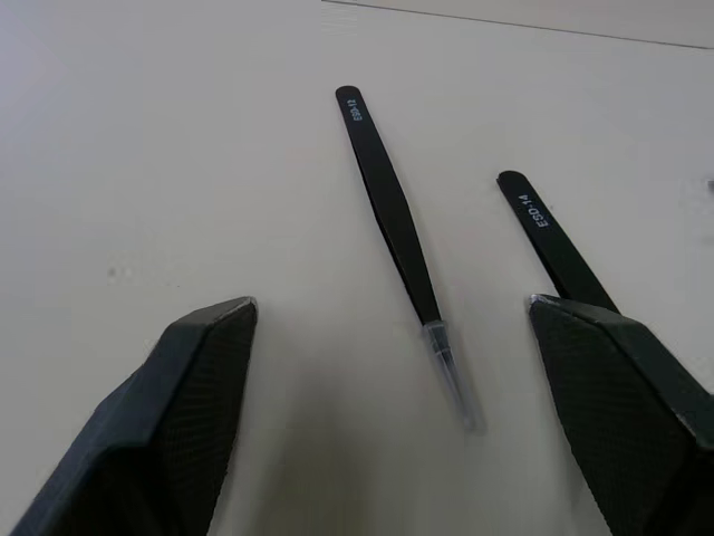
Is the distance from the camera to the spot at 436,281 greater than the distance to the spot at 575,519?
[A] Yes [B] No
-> [A] Yes
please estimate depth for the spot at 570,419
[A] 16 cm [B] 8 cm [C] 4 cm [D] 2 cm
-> [B] 8 cm
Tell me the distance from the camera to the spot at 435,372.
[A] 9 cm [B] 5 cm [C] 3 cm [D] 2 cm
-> [A] 9 cm
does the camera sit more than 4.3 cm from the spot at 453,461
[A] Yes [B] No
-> [A] Yes
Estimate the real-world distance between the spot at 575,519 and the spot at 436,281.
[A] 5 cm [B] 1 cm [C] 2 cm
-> [A] 5 cm
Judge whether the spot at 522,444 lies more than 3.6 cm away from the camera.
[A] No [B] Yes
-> [B] Yes
